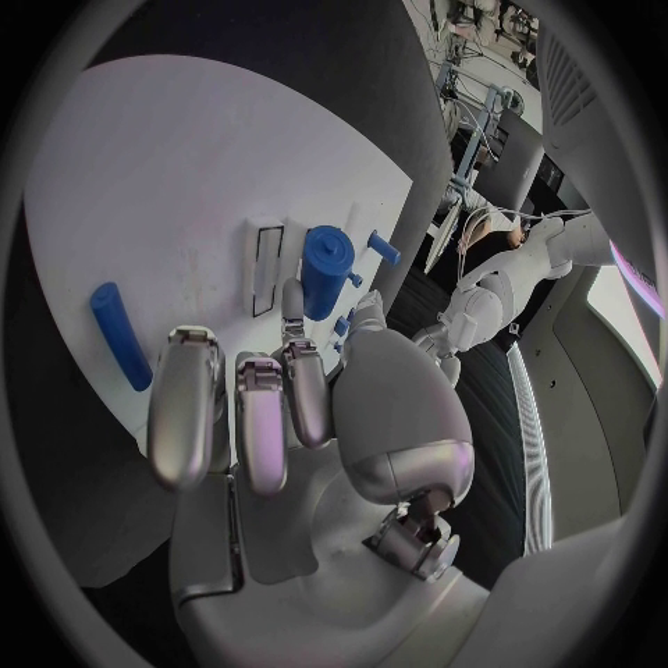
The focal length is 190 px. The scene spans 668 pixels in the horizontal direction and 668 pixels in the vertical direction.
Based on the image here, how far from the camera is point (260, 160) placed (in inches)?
3.31

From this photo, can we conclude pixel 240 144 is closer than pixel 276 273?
Yes

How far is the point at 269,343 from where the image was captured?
18.6 cm

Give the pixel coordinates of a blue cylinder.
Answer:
(326, 272)

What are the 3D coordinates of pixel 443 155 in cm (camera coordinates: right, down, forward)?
(26.3, -32.6, 30.7)

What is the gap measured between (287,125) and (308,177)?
0.04 m

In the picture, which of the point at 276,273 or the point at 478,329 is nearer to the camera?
the point at 276,273

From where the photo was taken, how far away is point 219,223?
8.6 centimetres

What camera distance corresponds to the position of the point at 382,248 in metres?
0.22

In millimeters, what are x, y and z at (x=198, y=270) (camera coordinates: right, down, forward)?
(-74, -28, 89)

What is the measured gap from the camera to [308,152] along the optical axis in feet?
0.34

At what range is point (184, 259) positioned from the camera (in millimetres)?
79

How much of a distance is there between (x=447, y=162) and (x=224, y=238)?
0.56 m

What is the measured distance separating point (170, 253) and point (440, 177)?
56.5 cm

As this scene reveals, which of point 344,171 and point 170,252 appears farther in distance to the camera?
point 344,171

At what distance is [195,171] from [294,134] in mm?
61

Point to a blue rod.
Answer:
[121,336]

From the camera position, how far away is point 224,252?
9.8 centimetres

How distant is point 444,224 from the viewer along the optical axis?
124.1 cm
